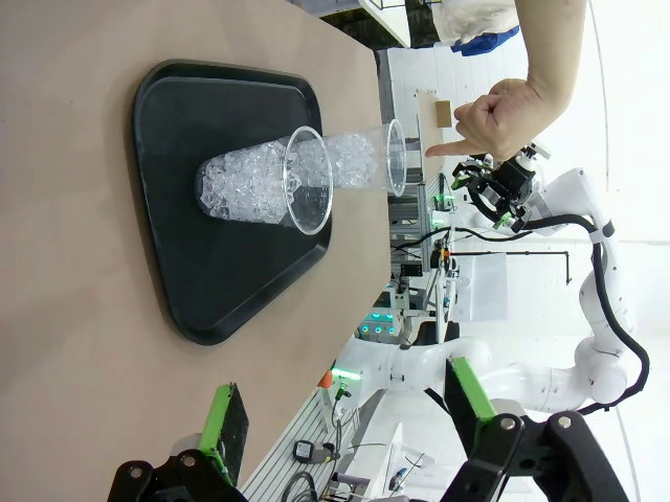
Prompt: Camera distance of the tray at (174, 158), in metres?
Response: 0.306 metres

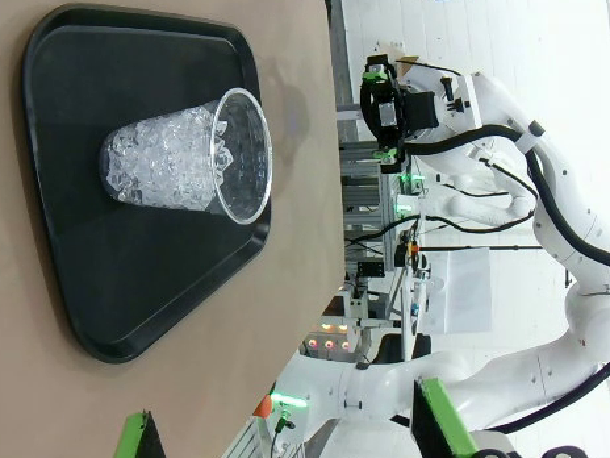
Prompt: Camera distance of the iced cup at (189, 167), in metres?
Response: 0.296 metres

